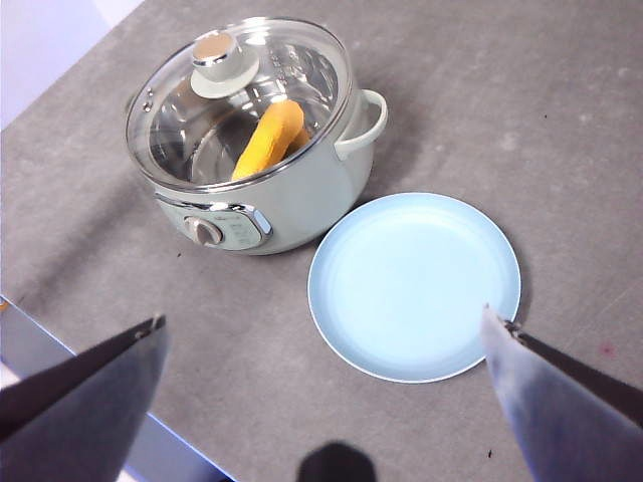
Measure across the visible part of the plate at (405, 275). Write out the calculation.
True span ≈ 19.7 cm
Opposite edges: (352, 366), (472, 207)
Span in the image = √((472 - 352)² + (366 - 207)²) = 199 px
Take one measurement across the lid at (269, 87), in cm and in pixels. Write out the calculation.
True span ≈ 23.4 cm
Opposite edges: (133, 156), (345, 50)
Span in the image = √((345 - 133)² + (156 - 50)²) = 237 px
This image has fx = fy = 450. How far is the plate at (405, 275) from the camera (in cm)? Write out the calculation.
Distance = focal length × true span / span in the image = 450 × 19.7 / 199 = 44.5 cm
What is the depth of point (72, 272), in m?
0.565
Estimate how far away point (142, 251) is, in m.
0.558
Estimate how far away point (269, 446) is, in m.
0.406
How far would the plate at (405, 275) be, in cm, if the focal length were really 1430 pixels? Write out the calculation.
Distance = focal length × true span / span in the image = 1430 × 19.7 / 199 = 141.6 cm
